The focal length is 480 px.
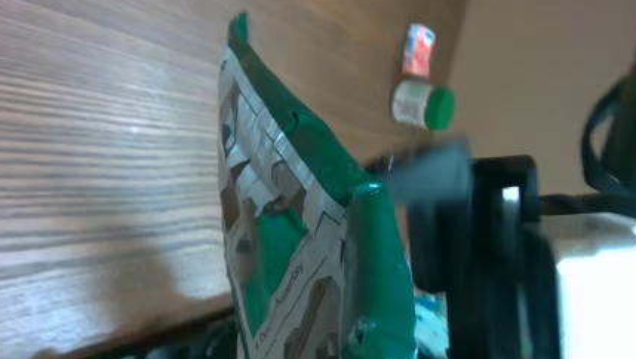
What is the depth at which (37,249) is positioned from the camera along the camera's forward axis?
0.366 m

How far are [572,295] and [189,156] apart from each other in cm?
38.4

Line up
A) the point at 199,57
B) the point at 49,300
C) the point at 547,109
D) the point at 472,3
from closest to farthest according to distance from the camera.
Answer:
the point at 49,300 < the point at 199,57 < the point at 547,109 < the point at 472,3

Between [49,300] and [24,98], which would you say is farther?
[49,300]

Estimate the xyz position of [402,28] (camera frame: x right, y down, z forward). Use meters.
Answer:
(0.126, -0.220, 0.711)

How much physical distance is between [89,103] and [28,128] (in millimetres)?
45

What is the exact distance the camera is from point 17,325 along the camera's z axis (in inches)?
14.42

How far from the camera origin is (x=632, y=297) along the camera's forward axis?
0.115m

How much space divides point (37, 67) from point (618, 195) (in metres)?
0.352

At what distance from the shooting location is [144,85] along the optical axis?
1.316 feet

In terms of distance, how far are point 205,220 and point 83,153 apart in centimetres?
14.3

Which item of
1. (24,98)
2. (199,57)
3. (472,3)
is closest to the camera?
(24,98)

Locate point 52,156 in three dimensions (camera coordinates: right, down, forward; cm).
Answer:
(-18.4, -1.5, 35.8)

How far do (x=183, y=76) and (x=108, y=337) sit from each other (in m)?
0.236

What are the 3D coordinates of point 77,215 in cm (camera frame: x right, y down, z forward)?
(-18.0, 2.8, 38.3)

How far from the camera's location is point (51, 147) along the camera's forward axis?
35.6 cm

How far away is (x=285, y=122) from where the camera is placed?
13.7cm

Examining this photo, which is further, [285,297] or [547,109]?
[547,109]

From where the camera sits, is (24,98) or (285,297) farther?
(24,98)

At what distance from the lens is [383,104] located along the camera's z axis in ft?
2.378

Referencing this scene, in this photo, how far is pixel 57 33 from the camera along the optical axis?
0.341 metres

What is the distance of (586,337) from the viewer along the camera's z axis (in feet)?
0.386

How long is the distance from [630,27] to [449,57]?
304 millimetres
